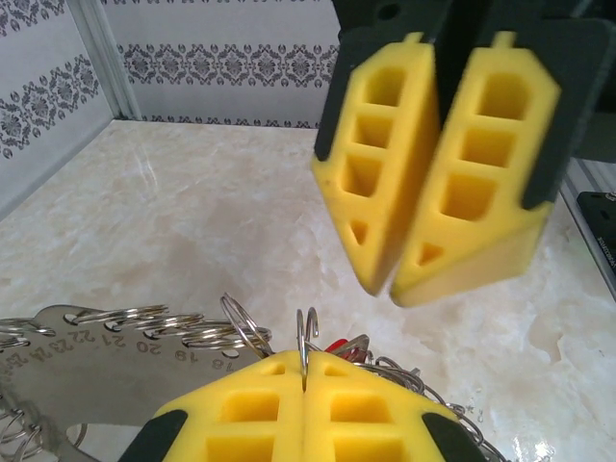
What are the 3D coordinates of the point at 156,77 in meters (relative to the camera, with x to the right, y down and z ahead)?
(-0.271, -0.292, 0.701)

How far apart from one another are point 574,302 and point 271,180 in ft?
1.215

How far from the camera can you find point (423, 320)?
0.349 metres

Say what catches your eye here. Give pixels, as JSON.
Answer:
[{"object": "numbered metal strip", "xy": [96, 366]}, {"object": "red tag", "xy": [337, 344]}]

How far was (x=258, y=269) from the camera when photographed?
0.405 meters

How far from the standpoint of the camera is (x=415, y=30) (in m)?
0.097

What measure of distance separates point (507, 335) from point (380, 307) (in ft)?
0.370

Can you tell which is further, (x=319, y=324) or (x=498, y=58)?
(x=319, y=324)

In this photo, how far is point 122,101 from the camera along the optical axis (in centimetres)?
72.9

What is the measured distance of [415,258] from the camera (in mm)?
89

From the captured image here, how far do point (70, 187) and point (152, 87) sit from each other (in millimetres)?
283

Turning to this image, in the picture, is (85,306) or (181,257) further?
(181,257)

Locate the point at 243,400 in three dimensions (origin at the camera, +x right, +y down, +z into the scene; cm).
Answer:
(-1.1, 3.2, 7.3)

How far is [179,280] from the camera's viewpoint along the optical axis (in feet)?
1.309

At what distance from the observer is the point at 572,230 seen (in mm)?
423

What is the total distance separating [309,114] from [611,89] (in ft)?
2.028

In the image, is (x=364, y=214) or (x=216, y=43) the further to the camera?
(x=216, y=43)

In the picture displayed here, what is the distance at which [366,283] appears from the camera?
0.317 ft
